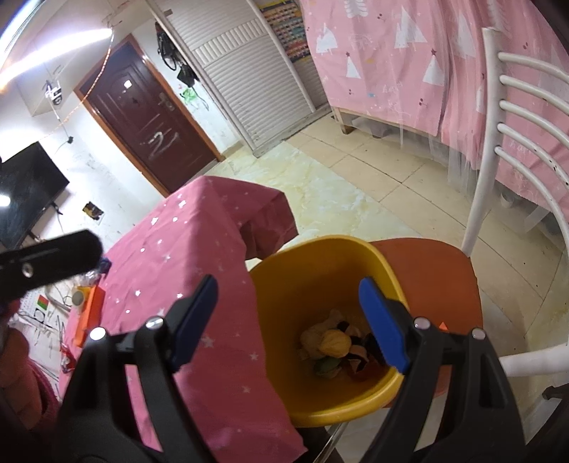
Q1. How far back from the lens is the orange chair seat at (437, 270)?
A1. 358 mm

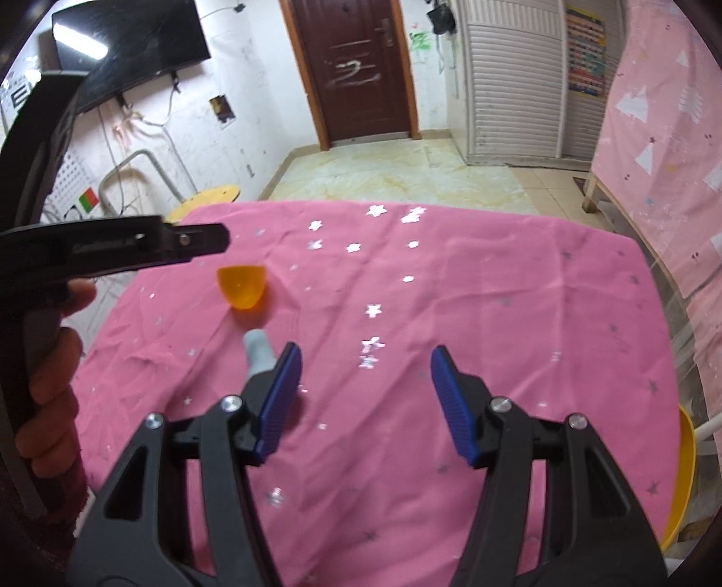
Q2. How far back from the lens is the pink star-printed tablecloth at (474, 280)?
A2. 190 mm

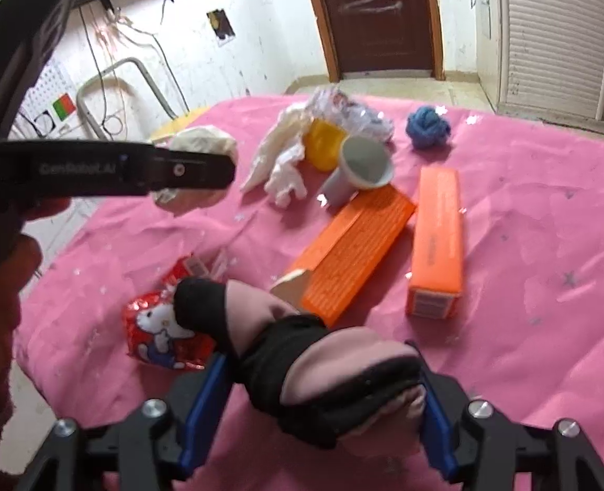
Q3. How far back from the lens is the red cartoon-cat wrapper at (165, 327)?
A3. 142 mm

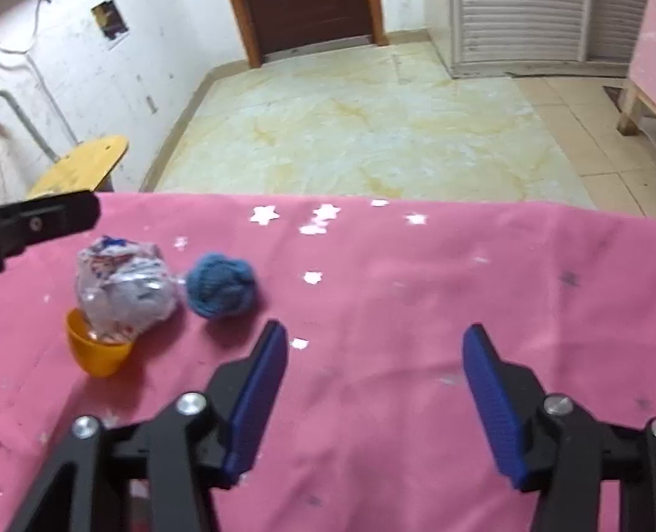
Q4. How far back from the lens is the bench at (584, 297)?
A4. 153 mm

